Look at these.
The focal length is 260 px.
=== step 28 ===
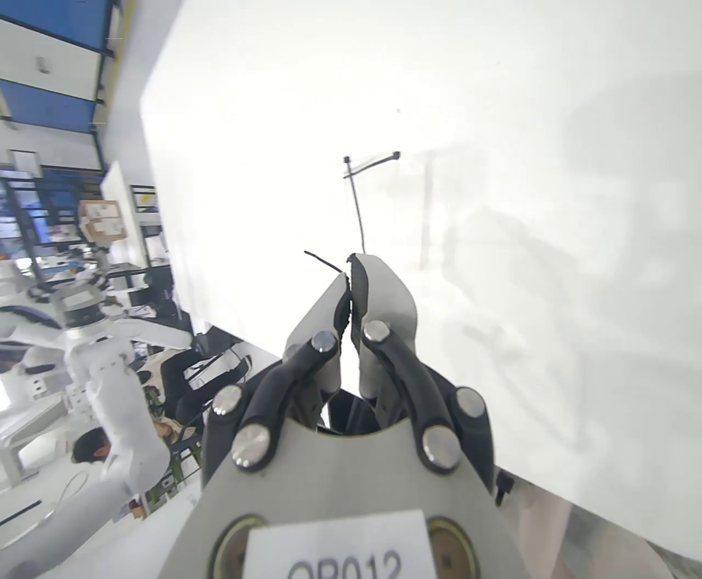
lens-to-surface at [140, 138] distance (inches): 102.8
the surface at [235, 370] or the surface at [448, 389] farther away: surface at [235, 370]
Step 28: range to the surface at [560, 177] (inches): 5.9
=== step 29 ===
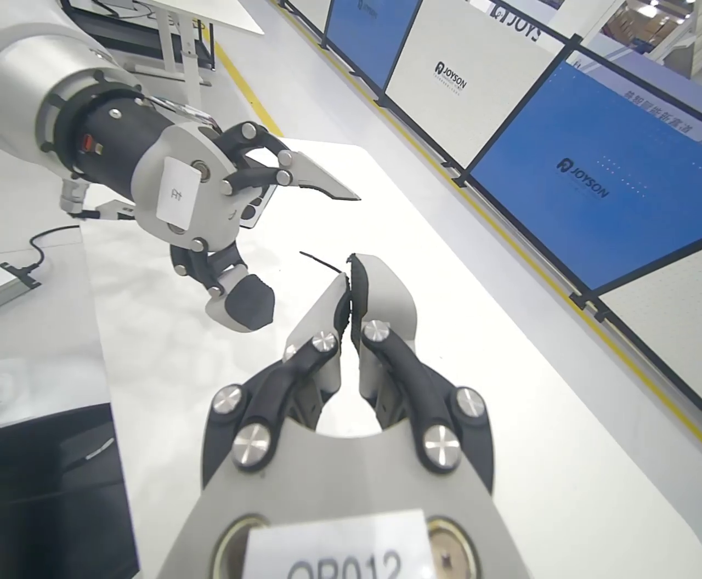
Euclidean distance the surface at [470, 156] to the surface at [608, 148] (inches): 34.3
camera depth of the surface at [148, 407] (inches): 8.4
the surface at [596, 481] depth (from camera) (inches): 13.9
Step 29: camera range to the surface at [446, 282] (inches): 18.8
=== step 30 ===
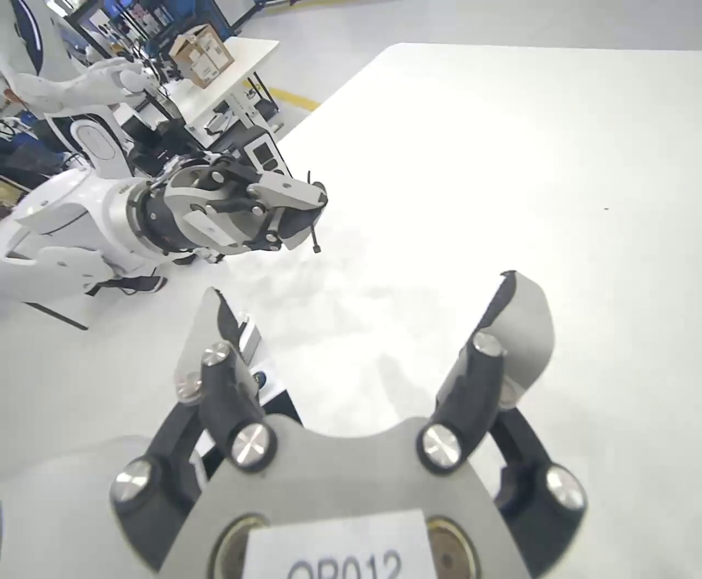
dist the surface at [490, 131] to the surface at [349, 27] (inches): 108.8
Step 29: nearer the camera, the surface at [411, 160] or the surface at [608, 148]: surface at [608, 148]
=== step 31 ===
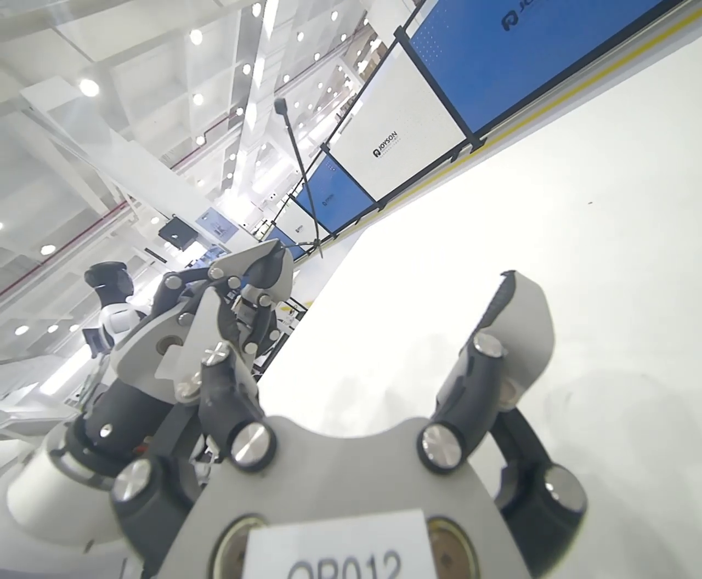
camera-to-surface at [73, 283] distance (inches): 219.9
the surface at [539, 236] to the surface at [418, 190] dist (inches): 95.9
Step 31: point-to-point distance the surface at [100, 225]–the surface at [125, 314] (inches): 237.8
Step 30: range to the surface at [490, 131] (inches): 12.8
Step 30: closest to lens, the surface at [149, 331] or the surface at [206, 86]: surface at [206, 86]
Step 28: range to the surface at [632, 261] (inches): 5.3
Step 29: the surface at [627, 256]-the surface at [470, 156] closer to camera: surface at [627, 256]
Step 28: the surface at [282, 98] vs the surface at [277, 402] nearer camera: surface at [277, 402]
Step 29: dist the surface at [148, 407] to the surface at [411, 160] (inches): 91.9
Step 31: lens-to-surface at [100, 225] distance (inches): 207.1
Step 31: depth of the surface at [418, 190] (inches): 97.8
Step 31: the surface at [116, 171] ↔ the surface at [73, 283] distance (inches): 136.2
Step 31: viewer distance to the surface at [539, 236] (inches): 9.5
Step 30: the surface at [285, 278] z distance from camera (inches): 13.8
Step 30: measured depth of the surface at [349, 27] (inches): 86.1
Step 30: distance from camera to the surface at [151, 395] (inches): 54.6
